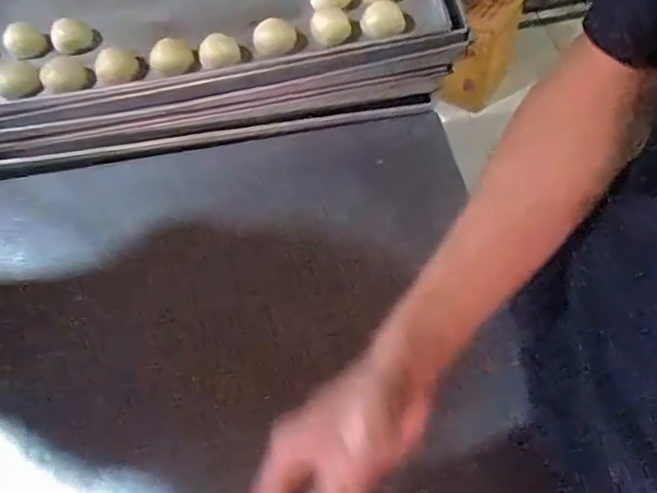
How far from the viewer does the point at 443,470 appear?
19.41 inches

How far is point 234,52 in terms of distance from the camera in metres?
0.71

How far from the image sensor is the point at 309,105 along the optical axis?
708mm

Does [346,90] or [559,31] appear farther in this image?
[559,31]

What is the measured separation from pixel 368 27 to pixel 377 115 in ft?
0.34

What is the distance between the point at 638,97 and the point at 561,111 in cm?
4.7

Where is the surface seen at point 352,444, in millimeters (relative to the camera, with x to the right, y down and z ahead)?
(15, 121, 356)

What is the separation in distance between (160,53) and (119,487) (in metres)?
0.48

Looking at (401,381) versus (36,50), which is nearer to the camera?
(401,381)

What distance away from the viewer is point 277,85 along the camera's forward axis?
2.268 feet

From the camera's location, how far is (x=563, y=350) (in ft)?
1.23

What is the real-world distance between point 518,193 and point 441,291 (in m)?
0.08

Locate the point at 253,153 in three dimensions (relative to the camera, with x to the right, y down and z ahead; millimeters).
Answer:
(-94, -118, 732)

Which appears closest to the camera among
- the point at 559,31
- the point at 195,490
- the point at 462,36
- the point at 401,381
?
the point at 401,381

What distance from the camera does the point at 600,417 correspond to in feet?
1.11

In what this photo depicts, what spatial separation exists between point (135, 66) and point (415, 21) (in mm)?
355

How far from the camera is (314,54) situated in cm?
67.7

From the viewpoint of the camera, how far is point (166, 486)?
511mm

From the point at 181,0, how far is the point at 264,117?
0.741ft

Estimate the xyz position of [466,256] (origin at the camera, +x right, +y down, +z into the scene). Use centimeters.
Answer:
(9.2, 0.7, 38.7)

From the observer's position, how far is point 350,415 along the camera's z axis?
362 millimetres

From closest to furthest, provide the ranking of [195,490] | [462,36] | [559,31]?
[195,490], [462,36], [559,31]

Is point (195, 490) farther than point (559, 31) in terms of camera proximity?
No
